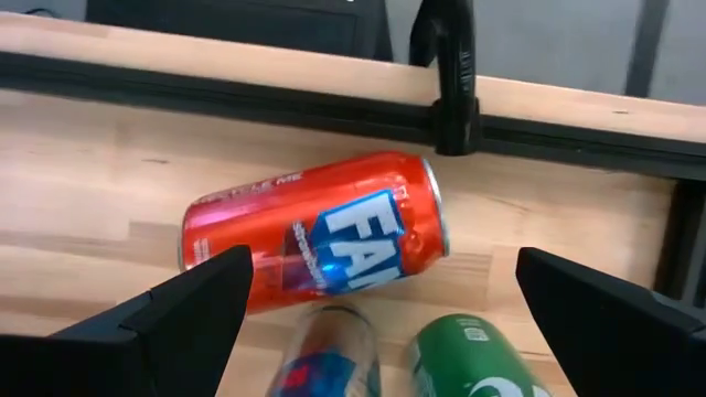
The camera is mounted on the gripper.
Centering the claw on the upright post means moving it 1 in to the right and 2 in up.
Right now, the dark rail is 5 in from the gripper tips.
As shown by the wrist cam, the gripper reaches the upright green can seen at [474, 358] in aim by moving down.
To center the upright silver-blue can seen at [325, 353] on the tool axis, the gripper moves 1 in to the left and 3 in down.
The side offset from the fingertips to the red can seen at [321, 236] works out to 1 in to the left.
